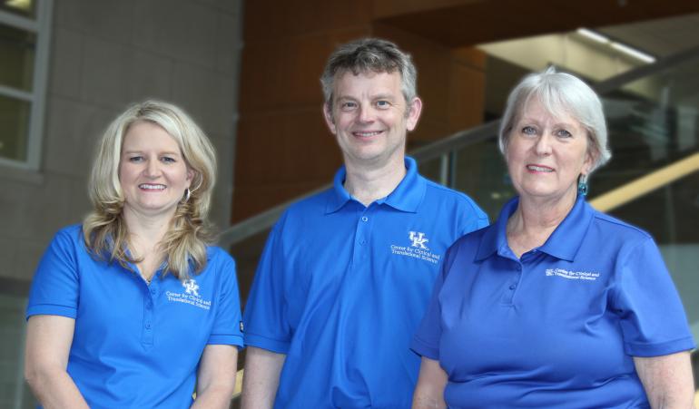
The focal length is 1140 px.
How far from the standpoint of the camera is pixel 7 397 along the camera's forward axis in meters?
5.77

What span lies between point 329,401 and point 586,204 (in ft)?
2.77

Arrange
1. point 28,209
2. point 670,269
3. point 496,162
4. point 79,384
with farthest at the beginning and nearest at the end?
point 28,209 > point 496,162 > point 670,269 > point 79,384

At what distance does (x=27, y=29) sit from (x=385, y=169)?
7475 millimetres

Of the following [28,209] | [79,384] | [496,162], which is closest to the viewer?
[79,384]

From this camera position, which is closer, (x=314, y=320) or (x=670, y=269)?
(x=314, y=320)

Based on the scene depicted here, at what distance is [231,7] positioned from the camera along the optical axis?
1131cm

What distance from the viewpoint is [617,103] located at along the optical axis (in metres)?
7.58

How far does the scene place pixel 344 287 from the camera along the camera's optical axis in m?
2.99

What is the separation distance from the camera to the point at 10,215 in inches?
373

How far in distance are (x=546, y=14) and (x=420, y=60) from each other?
1253mm

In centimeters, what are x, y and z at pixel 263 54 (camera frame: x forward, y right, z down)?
(1108, -84, -146)

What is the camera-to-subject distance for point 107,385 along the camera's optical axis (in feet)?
9.01

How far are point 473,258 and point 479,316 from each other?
7.3 inches

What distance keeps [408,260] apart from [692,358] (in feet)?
5.19

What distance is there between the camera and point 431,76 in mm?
10586

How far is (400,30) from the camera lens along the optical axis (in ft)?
33.8

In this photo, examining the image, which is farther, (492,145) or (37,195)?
(37,195)

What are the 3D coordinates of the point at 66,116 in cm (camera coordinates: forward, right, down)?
(995, -248, -77)

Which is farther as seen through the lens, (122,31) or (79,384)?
(122,31)

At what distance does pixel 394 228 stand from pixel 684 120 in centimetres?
489

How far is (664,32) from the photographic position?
14.1m

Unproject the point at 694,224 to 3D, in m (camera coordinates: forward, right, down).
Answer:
(6.30, 1.92, 0.11)
